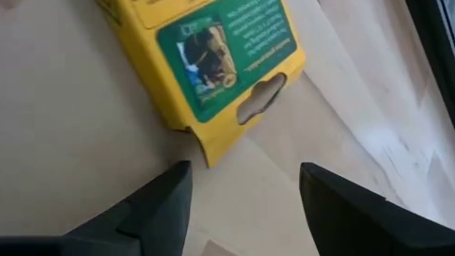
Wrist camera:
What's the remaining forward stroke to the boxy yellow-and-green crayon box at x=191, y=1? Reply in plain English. The gripper's remaining advance to be level with the boxy yellow-and-green crayon box at x=191, y=1 is 11mm.
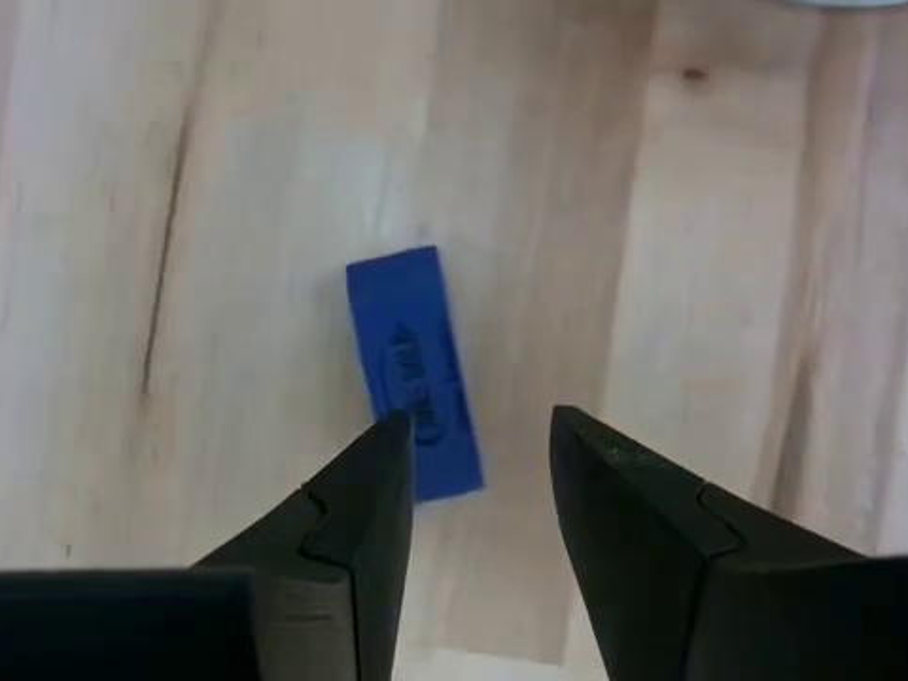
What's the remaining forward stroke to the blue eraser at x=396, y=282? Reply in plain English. The gripper's remaining advance to be level with the blue eraser at x=396, y=282 is 16mm.
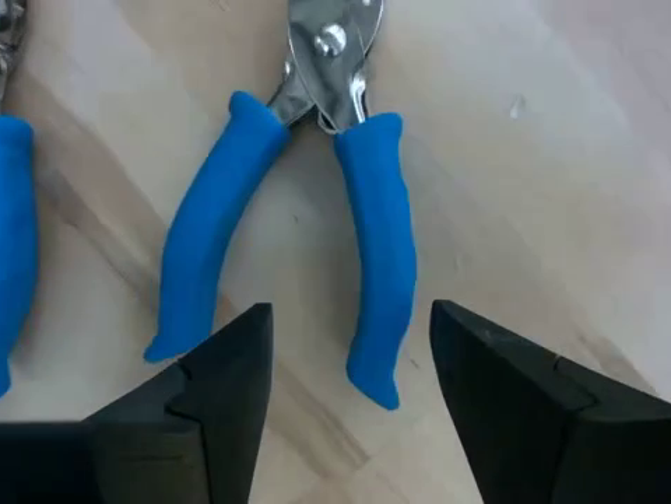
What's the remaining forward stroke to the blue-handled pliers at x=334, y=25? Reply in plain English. The gripper's remaining advance to be level with the blue-handled pliers at x=334, y=25 is 35mm.
